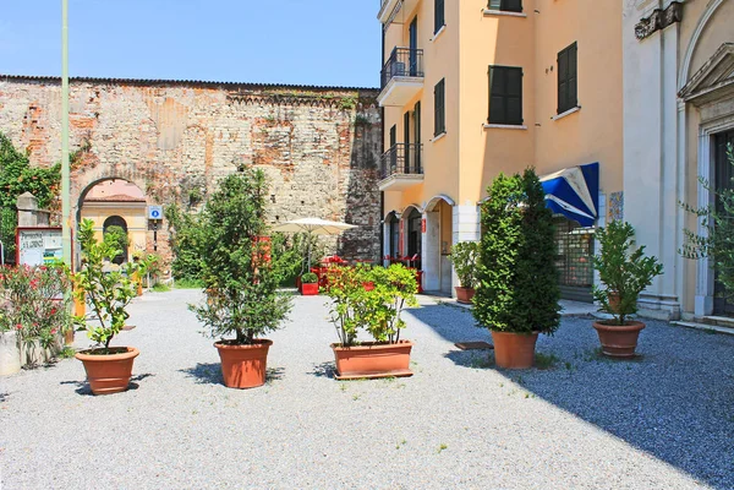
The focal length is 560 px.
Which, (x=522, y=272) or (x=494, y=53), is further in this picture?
(x=494, y=53)

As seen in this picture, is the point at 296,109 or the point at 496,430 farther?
the point at 296,109

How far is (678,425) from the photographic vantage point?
4.39 metres

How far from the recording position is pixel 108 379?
5.63 m

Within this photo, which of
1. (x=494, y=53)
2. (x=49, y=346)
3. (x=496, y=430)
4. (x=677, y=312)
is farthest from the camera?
(x=494, y=53)

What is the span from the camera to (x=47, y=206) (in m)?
21.1

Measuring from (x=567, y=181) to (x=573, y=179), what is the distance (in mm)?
143

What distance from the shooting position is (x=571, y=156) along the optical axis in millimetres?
12391

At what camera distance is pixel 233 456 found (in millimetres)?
3938

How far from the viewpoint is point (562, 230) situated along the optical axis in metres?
13.2

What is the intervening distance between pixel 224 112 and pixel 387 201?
7.34 meters

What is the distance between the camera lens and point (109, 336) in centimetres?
580

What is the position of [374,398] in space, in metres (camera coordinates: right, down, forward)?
(0.08, 1.47, 5.33)

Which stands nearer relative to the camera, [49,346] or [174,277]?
[49,346]

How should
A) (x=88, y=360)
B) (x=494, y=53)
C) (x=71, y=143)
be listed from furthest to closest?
1. (x=71, y=143)
2. (x=494, y=53)
3. (x=88, y=360)

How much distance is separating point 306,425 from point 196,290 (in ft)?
51.4

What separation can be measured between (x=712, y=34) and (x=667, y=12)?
993 millimetres

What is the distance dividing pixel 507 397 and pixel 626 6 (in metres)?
8.46

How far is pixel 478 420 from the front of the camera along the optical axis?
4641mm

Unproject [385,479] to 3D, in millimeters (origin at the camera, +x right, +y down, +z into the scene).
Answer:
(120, 1481, 3514)

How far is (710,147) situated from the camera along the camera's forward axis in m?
8.71

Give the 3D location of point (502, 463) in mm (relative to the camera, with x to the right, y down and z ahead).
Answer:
(909, 1468, 3736)

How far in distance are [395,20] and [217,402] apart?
17.5 metres
